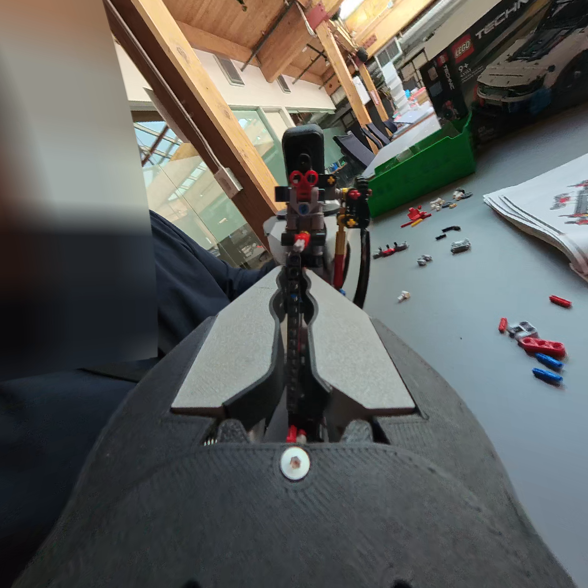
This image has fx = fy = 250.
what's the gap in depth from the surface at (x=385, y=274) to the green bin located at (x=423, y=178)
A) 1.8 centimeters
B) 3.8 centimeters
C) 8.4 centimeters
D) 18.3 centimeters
D

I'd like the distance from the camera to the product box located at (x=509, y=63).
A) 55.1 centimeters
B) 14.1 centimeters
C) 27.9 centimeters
A

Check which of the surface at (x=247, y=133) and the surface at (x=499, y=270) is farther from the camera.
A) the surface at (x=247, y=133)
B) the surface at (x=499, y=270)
A

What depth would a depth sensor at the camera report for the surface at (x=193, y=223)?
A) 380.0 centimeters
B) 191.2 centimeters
A

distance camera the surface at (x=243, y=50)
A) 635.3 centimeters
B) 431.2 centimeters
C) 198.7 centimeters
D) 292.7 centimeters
B

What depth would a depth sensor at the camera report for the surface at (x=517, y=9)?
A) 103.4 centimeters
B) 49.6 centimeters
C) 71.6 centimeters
B

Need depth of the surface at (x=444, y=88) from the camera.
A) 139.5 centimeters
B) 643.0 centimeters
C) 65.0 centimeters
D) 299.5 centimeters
C

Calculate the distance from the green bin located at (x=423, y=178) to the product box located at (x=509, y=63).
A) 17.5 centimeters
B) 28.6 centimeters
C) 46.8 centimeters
B

